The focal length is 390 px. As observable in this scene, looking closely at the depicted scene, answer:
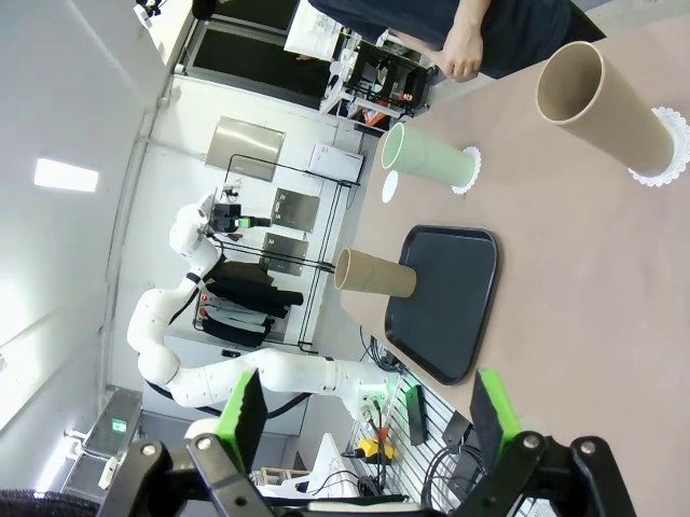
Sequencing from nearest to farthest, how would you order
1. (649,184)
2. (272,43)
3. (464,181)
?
(649,184)
(464,181)
(272,43)

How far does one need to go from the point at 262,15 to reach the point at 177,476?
5.32 metres

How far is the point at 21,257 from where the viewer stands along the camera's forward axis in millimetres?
2029

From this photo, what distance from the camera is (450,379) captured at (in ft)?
1.97

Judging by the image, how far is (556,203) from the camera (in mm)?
467

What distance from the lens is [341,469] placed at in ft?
3.81

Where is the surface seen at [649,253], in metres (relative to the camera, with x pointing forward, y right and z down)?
(0.318, 0.320, -0.018)

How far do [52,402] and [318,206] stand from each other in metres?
3.71

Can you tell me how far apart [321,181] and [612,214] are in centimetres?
437.9

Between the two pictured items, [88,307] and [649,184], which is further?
[88,307]

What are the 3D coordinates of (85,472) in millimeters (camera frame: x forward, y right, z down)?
(2940, -2696, 2089)

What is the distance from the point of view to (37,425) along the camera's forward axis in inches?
95.48

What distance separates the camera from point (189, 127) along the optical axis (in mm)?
4147

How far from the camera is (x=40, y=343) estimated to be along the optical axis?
95.42 inches

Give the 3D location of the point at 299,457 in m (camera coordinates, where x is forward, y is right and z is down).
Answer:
(4.448, -0.593, 2.350)

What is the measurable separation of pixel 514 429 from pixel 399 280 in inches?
27.35

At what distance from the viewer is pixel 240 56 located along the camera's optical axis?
4.22m

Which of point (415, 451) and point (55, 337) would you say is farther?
point (55, 337)

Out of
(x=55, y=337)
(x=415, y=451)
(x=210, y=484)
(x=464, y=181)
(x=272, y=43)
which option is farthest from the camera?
(x=272, y=43)

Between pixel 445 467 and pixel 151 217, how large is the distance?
442.1 centimetres

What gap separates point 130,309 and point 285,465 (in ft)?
9.84

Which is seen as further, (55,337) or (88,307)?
(88,307)

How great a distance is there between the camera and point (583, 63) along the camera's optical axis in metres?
0.28
